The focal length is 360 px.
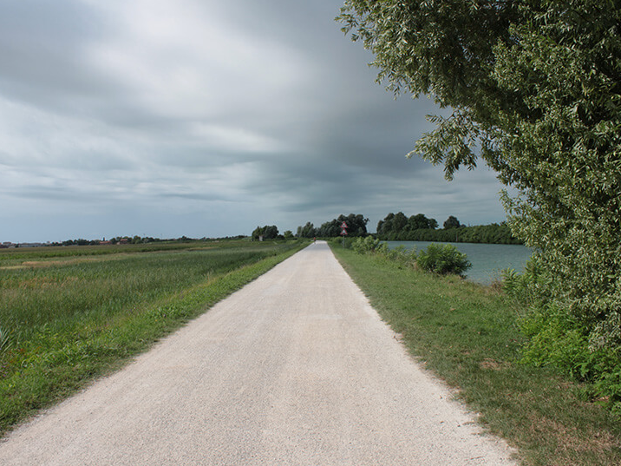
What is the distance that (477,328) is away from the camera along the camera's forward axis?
22.4 feet

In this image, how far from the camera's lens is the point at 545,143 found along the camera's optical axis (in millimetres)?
3786

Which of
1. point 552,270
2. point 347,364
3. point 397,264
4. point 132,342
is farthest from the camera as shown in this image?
point 397,264

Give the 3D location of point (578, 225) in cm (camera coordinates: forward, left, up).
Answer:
(377, -268, 7)

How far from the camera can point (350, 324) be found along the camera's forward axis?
24.8 feet

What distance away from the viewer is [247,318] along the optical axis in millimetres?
8132

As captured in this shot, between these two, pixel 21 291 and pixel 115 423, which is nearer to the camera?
pixel 115 423

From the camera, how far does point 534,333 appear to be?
5.23 metres

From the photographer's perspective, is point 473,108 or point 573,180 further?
point 473,108

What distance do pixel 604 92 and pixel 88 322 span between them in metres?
9.53

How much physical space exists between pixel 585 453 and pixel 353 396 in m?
2.01

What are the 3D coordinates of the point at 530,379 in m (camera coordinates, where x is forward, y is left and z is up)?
(4.41, -2.59, -1.74)

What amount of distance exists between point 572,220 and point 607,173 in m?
0.72

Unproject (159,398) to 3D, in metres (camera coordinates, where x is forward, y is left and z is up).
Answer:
(3.92, 1.68, -1.84)

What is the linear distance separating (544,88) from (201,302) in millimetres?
8931

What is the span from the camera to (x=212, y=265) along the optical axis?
77.1ft

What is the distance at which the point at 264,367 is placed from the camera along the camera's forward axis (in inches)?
195

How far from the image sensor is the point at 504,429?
3287 millimetres

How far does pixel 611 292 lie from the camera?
3.51 meters

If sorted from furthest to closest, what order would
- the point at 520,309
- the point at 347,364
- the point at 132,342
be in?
1. the point at 520,309
2. the point at 132,342
3. the point at 347,364

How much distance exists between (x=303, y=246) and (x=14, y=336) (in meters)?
69.5

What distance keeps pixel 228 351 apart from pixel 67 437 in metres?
2.67

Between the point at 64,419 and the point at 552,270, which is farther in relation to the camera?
the point at 552,270
